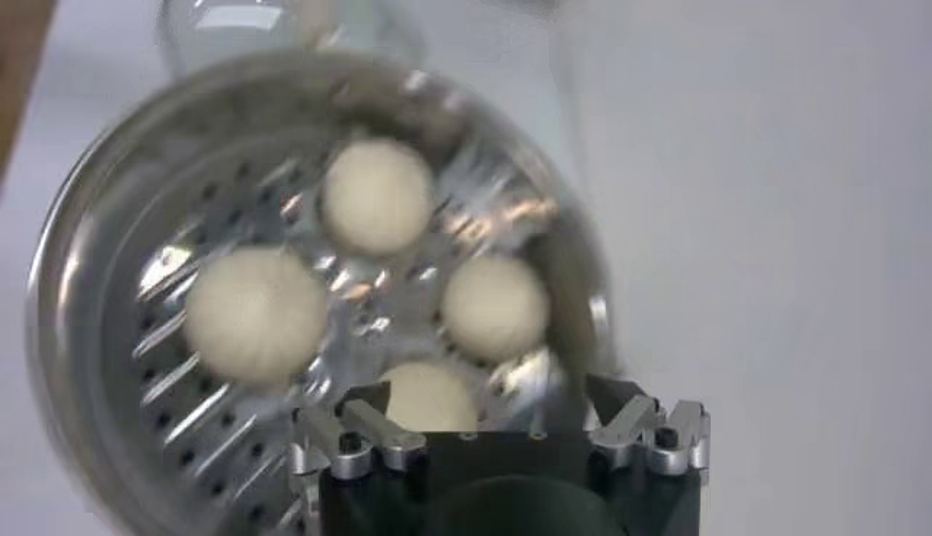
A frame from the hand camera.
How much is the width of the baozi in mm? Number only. 72
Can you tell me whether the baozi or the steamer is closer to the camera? steamer
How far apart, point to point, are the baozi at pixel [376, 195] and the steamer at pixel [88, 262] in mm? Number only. 152
